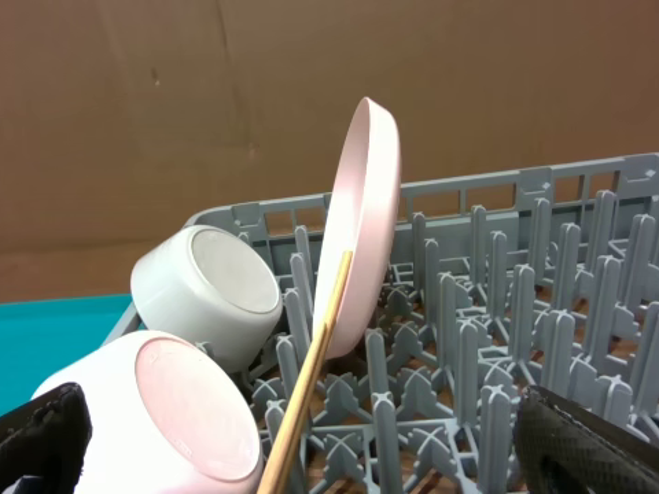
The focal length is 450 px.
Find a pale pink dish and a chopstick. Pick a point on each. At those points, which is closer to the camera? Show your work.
Pale pink dish: at (363, 213), depth ~ 22.9 cm
Chopstick: at (283, 453), depth ~ 20.0 cm
Compare the depths: 20.0 < 22.9
Answer: chopstick
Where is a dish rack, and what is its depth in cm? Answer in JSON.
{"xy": [567, 292], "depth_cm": 34.6}
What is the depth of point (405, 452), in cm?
27.9
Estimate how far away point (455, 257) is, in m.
0.449
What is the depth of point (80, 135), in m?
0.624
